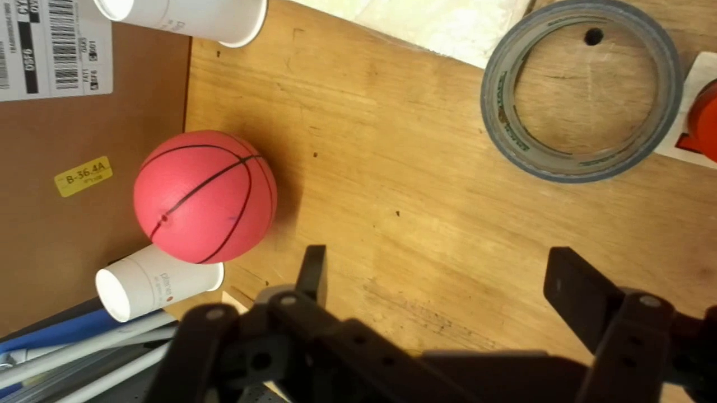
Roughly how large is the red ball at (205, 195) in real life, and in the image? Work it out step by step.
Real size ≈ 10.6 cm
Edges: (205, 130), (205, 263)
Apparent size = 263 - 130 = 133 px
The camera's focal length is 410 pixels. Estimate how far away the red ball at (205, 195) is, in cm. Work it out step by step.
Distance = focal length × real size / apparent size = 410 × 10.6 / 133 = 32.7 cm
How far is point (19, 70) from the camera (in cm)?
30.1
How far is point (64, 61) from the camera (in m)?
0.32
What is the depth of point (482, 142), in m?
0.28
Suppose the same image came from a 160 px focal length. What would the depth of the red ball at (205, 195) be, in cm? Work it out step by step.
Distance = focal length × real size / apparent size = 160 × 10.6 / 133 = 12.8 cm
